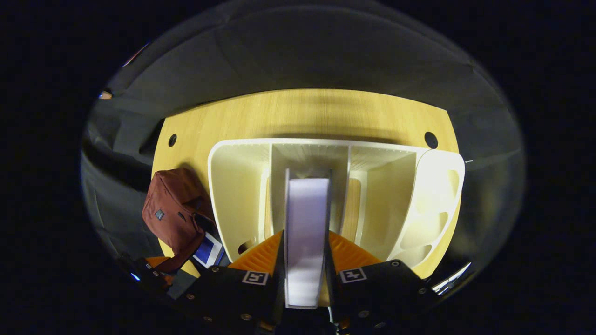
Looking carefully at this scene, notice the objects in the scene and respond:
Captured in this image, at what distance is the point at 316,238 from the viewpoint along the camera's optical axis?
0.123 m

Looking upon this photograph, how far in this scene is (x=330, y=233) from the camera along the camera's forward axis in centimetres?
13.0

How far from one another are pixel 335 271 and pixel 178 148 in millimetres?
582

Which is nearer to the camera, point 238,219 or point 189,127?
point 238,219

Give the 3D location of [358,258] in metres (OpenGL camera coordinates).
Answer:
(0.043, -0.071, -0.085)

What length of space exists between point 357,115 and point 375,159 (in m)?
0.200

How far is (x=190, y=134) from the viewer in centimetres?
39.4

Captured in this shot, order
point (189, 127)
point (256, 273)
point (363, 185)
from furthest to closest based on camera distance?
point (189, 127), point (363, 185), point (256, 273)

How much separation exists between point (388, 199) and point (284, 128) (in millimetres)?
284

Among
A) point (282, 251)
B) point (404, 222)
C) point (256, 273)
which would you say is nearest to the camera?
point (256, 273)

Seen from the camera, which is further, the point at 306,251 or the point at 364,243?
the point at 364,243

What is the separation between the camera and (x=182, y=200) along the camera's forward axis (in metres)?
0.279

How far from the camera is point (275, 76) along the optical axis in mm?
248

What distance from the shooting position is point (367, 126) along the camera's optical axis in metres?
0.319

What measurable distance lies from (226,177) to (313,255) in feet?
0.558

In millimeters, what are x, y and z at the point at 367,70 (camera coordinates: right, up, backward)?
(125, 210, -193)

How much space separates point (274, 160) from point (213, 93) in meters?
0.313

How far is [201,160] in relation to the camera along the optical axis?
37.4cm

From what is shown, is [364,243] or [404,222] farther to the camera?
[364,243]

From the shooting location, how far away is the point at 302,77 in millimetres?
257

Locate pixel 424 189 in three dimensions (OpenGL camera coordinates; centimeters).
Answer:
(15.7, -2.5, -13.7)

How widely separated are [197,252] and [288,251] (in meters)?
0.401

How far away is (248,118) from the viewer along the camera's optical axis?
36.6 cm
